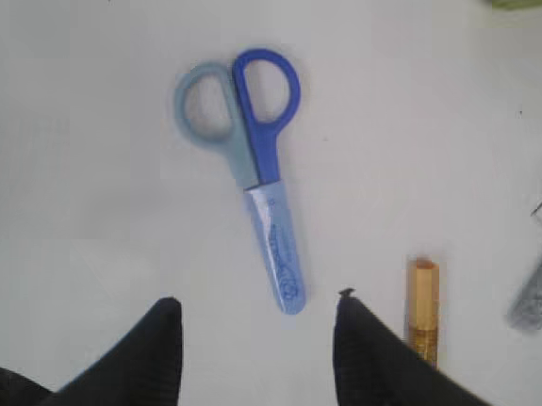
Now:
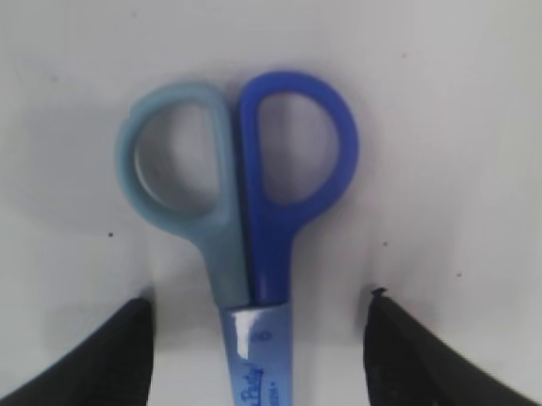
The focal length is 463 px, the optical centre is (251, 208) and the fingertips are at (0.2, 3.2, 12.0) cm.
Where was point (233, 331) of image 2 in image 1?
[252, 203]
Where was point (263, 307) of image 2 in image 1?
[268, 184]
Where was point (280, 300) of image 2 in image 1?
[276, 179]
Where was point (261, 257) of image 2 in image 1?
[260, 154]
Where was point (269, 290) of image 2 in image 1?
[268, 174]
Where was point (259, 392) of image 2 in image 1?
[276, 240]
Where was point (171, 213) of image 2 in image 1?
[207, 138]
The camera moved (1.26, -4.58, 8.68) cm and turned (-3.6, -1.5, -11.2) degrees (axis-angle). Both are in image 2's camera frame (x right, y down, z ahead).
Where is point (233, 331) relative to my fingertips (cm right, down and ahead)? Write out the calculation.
Match in image 1: (252, 203)
Lens distortion: small
Without the rotation = (252, 203) rotated by (3.6, 1.5, 11.2) degrees = (268, 175)
Parallax in y = 175 - 331 = -156 px
Pixels from centre = 175 - 208 = -33 px
Depth = (focal length * move down - pixels from centre * move ahead) / parallax = (463 * (-4.58) - (-33) * 8.68) / (-156) = (-2120.54 - (-286.44)) / (-156) = -1834.1 / (-156) = 11.8 cm
Right of the camera = (x - centre x) * depth / focal length = (233 - 251) * 11.8 / 463 = -0.5 cm
Down from the camera = (y - centre y) * depth / focal length = (331 - 208) * 11.8 / 463 = 3.1 cm
Offset = (right, down, depth) - fingertips = (-0.5, 3.1, 11.8) - (0.2, 3.2, 12.0) = (-0.7, -0.1, -0.2) cm
Between the fingers? yes
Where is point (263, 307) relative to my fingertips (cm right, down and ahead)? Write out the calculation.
Match in image 1: (268, 184)
Lens distortion: small
Without the rotation = (268, 184) rotated by (3.6, 1.5, 11.2) degrees = (287, 160)
Parallax in y = 160 - 307 = -147 px
Pixels from centre = 160 - 208 = -48 px
Depth = (focal length * move down - pixels from centre * move ahead) / parallax = (463 * (-4.58) - (-48) * 8.68) / (-147) = (-2120.54 - (-416.64)) / (-147) = -1703.9 / (-147) = 11.6 cm
Right of the camera = (x - centre x) * depth / focal length = (263 - 251) * 11.6 / 463 = 0.3 cm
Down from the camera = (y - centre y) * depth / focal length = (307 - 208) * 11.6 / 463 = 2.5 cm
Offset = (right, down, depth) - fingertips = (0.3, 2.5, 11.6) - (0.2, 3.2, 12.0) = (0.1, -0.7, -0.4) cm
Between the fingers? yes
